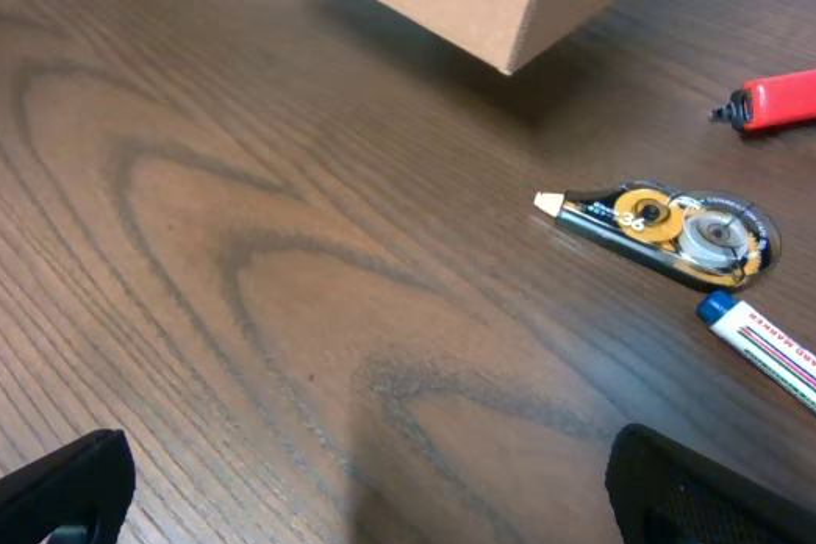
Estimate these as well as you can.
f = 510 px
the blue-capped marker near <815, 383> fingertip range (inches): 7
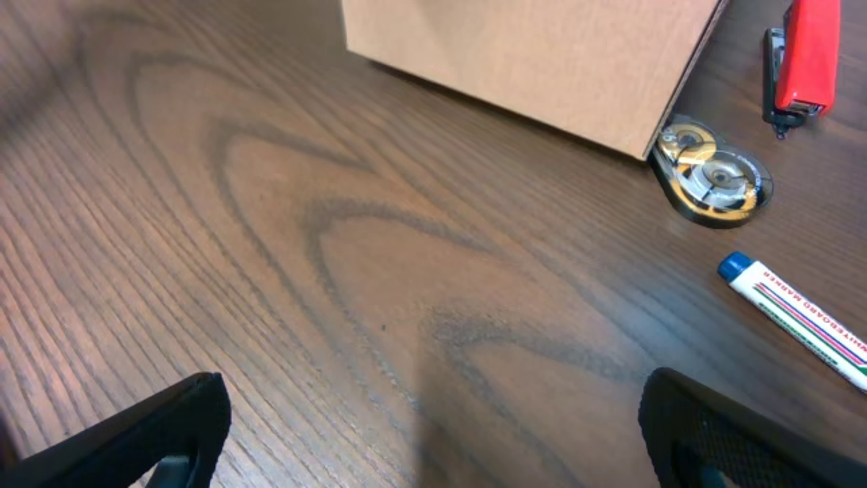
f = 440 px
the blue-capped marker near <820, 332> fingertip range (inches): 7
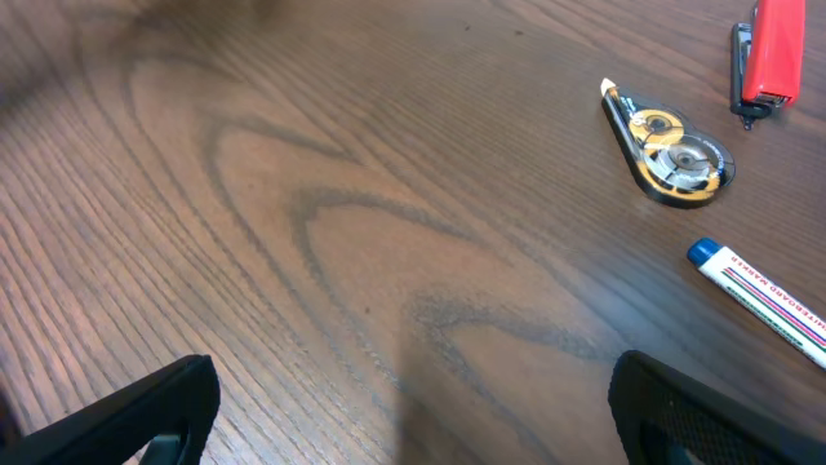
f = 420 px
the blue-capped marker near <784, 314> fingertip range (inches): 7
